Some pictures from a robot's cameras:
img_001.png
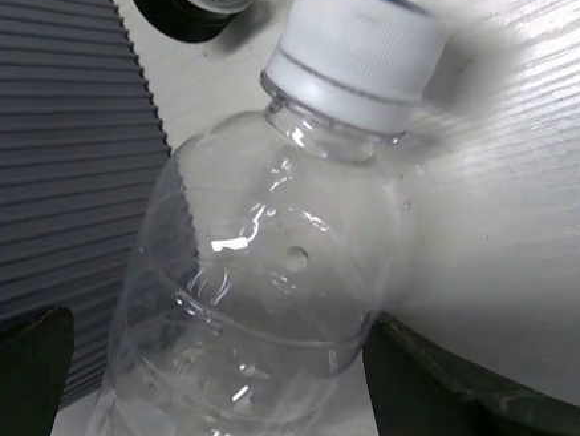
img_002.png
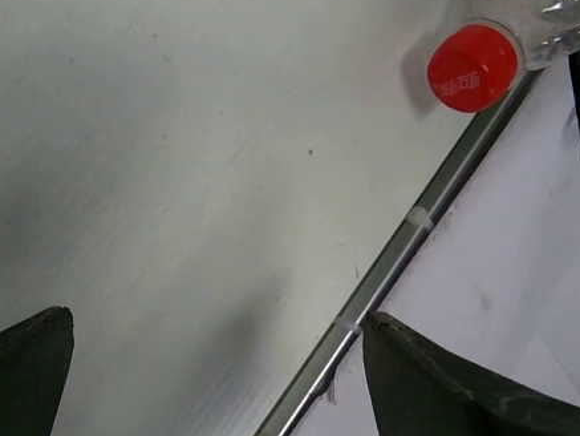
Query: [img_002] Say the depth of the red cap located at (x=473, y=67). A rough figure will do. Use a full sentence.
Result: The red cap located at (x=473, y=67) has a depth from the camera of 207 millimetres.
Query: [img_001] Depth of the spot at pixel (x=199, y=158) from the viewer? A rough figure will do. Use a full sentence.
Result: In camera coordinates, the spot at pixel (x=199, y=158) has a depth of 127 millimetres.
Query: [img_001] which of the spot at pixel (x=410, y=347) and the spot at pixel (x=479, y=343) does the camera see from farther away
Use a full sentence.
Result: Comparing the spot at pixel (x=410, y=347) with the spot at pixel (x=479, y=343), the object at greater depth is the spot at pixel (x=479, y=343).
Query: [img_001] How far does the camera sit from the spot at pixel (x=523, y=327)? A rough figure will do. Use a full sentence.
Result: From the look of it, the spot at pixel (x=523, y=327) is 128 millimetres from the camera.
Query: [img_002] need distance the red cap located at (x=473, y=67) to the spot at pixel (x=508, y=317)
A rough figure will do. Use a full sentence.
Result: The segment joining the red cap located at (x=473, y=67) and the spot at pixel (x=508, y=317) has a length of 192 millimetres.
